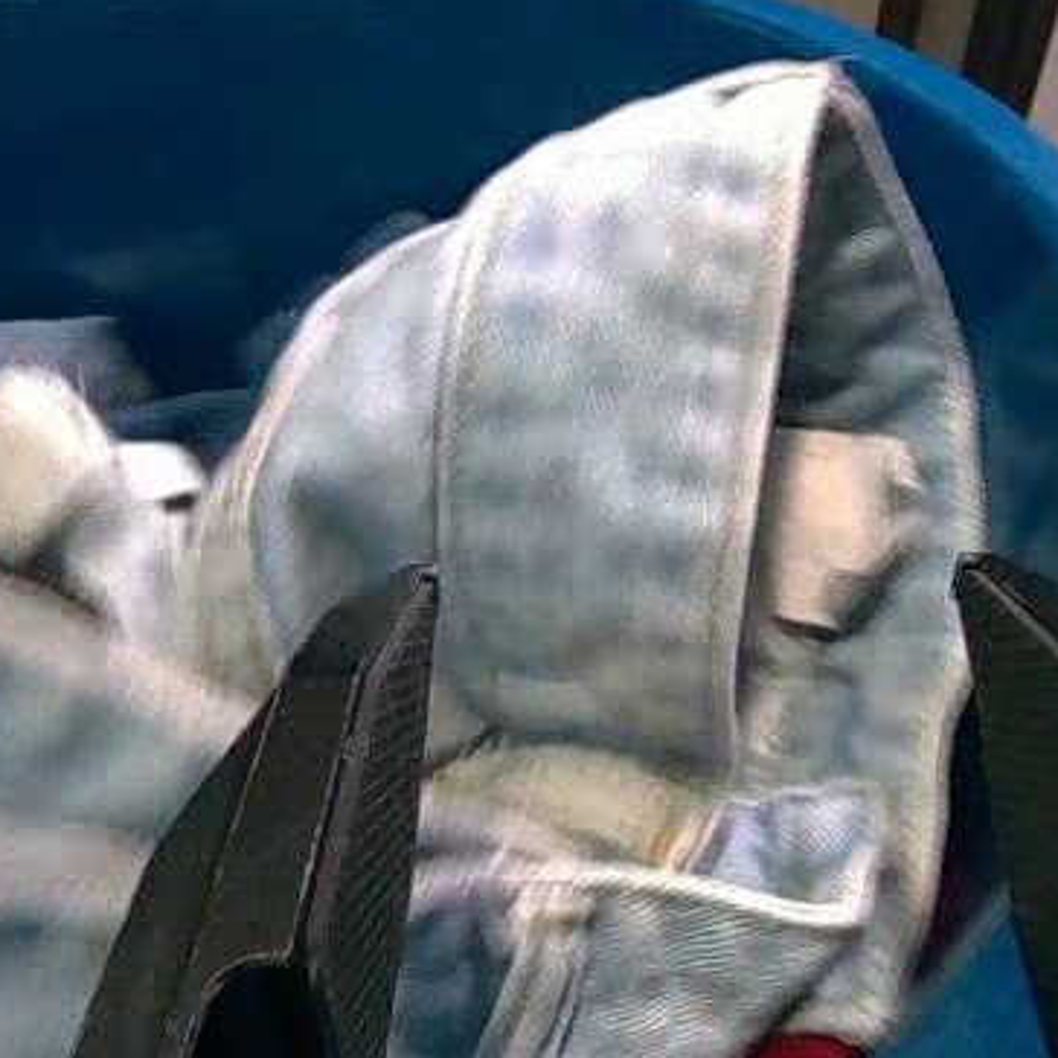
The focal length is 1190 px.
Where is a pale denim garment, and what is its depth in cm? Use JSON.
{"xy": [693, 704], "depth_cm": 19.5}
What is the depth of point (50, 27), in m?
0.28
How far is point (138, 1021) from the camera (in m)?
0.07
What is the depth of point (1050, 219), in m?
0.22
